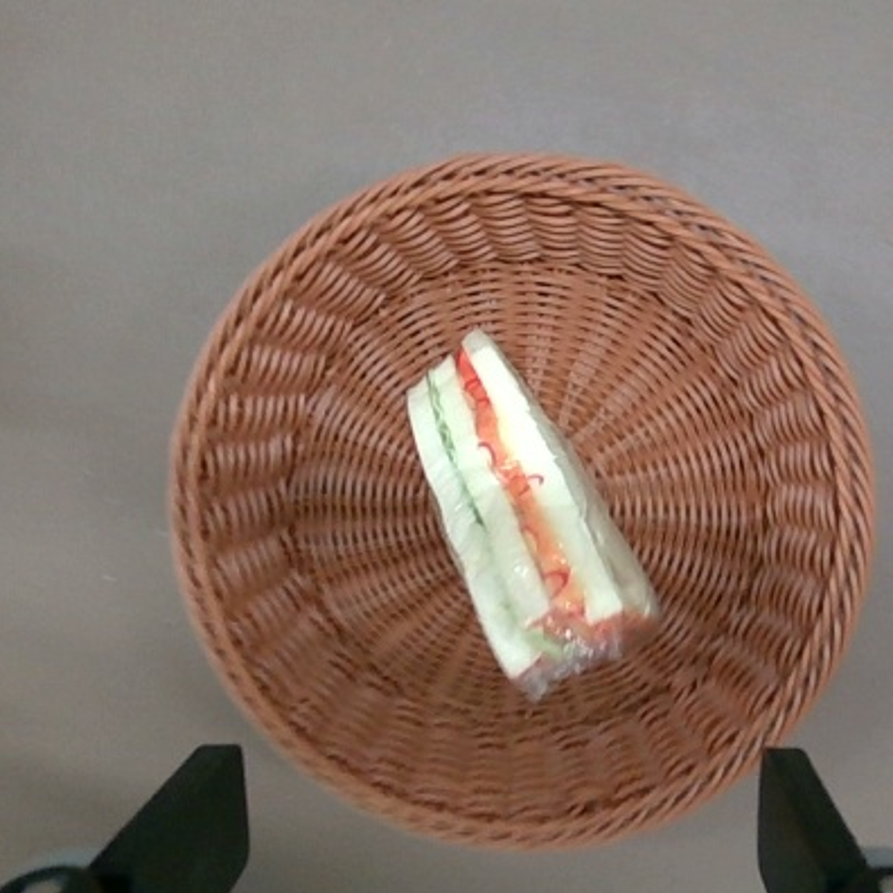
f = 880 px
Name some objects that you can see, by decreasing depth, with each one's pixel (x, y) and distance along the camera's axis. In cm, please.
1. brown wicker basket: [715, 411]; 39.5 cm
2. wrapped sandwich: [555, 589]; 29.7 cm

